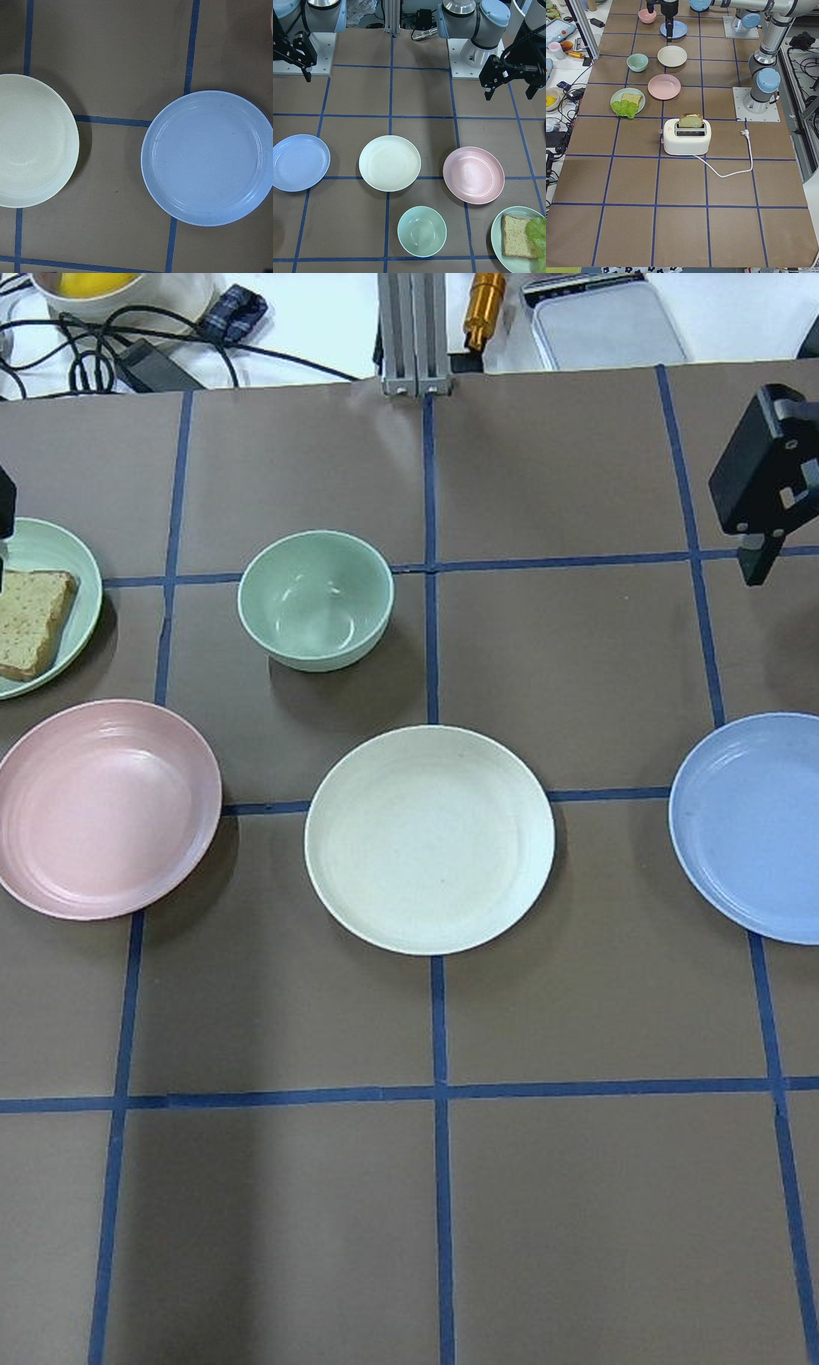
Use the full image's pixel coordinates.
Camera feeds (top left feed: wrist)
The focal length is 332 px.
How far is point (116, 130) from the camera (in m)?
0.512
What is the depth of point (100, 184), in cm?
52.3
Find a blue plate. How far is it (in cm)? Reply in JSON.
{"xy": [209, 156], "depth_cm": 50.9}
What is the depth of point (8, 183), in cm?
51.9
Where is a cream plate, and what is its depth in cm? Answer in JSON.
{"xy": [13, 139], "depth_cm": 51.3}
